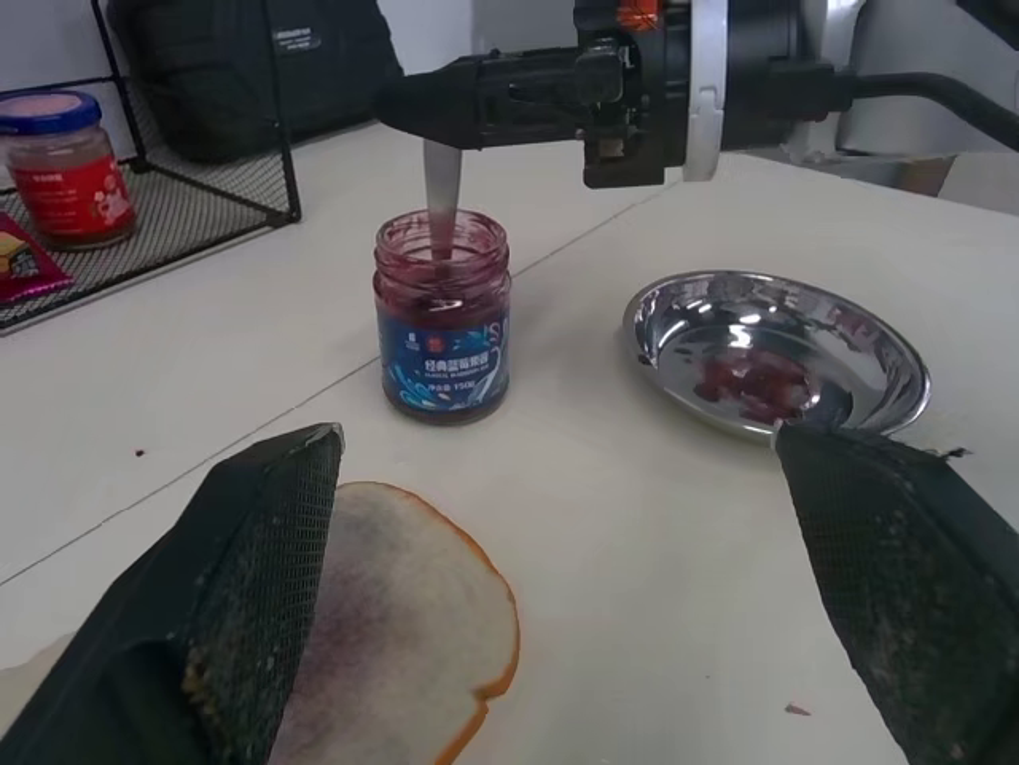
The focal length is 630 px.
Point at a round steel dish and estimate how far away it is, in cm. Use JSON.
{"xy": [870, 325], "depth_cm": 31.2}
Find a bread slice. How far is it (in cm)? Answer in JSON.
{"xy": [400, 606], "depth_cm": 19.1}
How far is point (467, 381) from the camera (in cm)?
26.0
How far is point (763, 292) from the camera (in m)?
0.344
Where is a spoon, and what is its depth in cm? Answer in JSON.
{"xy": [441, 187], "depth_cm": 24.7}
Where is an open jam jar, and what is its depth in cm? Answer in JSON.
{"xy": [445, 319], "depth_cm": 24.2}
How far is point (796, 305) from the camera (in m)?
0.337
